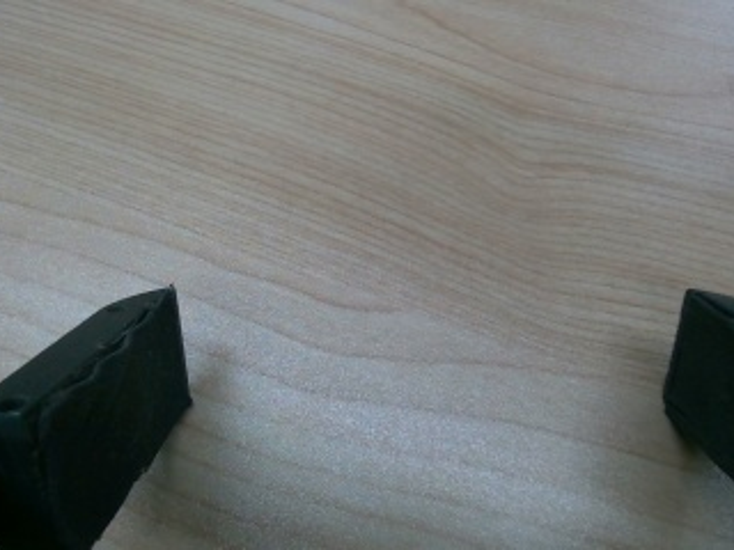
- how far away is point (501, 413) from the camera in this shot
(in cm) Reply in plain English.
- Seen from the camera, point (501, 413) lies at a depth of 9.5 centimeters.
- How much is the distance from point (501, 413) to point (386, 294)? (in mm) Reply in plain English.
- The Euclidean distance from point (501, 413) to point (386, 294) measures 33 millimeters.
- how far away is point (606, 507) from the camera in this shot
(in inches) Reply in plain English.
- Along the camera's viewing axis, point (606, 507) is 3.4 inches out.
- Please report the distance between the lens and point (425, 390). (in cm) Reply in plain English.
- From the lens, point (425, 390) is about 9.7 centimeters away.
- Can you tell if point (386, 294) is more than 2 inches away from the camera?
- yep
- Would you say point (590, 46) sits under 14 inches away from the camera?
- yep
